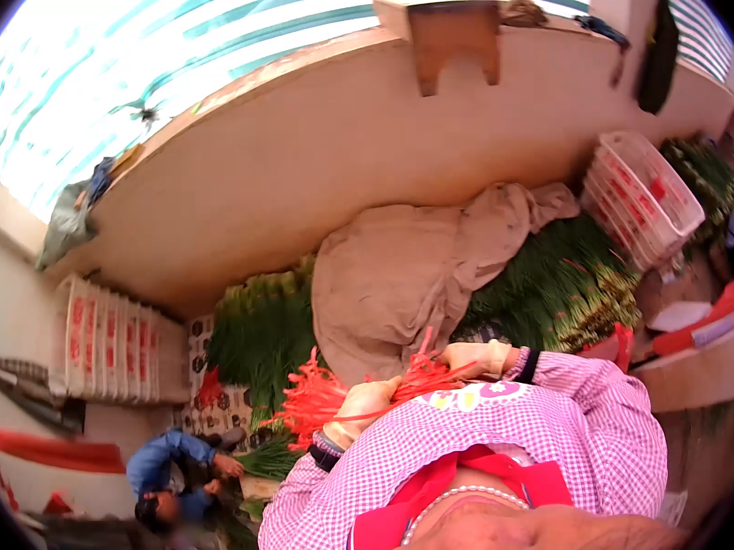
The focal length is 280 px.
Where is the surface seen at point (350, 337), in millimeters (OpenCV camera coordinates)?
(-76, 291, 1294)

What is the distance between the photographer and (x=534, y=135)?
118.2 centimetres

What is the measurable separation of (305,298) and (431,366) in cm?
107.1

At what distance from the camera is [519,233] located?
1.275 m

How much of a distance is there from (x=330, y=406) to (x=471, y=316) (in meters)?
1.036

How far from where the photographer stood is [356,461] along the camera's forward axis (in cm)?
26.2

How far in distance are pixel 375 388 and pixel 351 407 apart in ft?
0.167

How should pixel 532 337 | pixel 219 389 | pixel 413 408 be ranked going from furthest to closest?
1. pixel 219 389
2. pixel 532 337
3. pixel 413 408

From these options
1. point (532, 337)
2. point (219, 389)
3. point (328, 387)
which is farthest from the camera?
point (219, 389)

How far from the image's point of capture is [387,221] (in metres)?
1.319

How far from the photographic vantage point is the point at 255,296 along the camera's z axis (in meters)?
1.555

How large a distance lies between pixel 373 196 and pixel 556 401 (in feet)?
3.833

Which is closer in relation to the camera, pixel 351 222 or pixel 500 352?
pixel 500 352

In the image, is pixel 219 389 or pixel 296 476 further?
pixel 219 389

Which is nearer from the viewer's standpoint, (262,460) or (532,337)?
(262,460)

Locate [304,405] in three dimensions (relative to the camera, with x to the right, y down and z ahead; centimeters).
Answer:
(-12.3, 26.1, 51.4)

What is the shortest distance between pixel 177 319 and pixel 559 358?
222.0cm

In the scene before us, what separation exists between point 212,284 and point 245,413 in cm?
87.9

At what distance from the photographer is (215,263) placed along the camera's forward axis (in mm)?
1554

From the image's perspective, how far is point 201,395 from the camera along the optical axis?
66.14 inches

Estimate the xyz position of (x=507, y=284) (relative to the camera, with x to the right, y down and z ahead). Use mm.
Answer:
(694, 52, 1280)

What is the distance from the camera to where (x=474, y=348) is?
1.472 ft

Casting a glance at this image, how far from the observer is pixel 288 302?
4.861 ft
